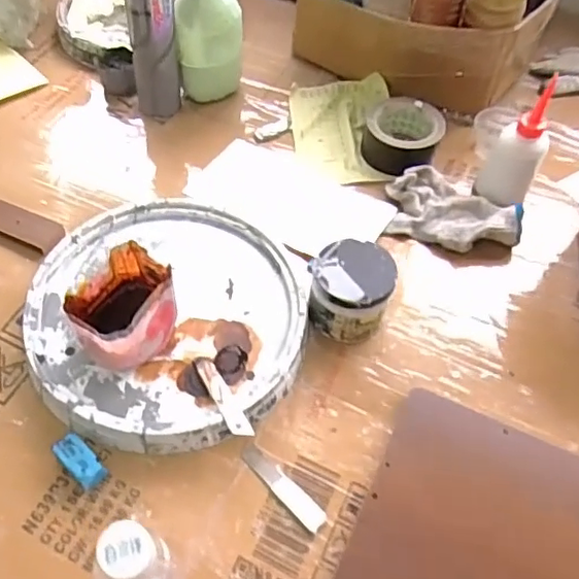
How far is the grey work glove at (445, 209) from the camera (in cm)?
72.3
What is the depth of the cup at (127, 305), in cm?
59.5
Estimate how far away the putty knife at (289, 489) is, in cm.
54.5
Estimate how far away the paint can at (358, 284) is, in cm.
62.9
